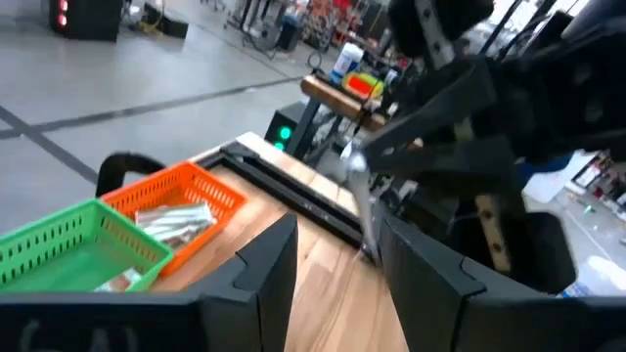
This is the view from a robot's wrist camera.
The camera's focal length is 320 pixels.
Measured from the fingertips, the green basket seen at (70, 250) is 35.3 cm away.
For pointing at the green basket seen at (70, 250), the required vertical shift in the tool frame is down.
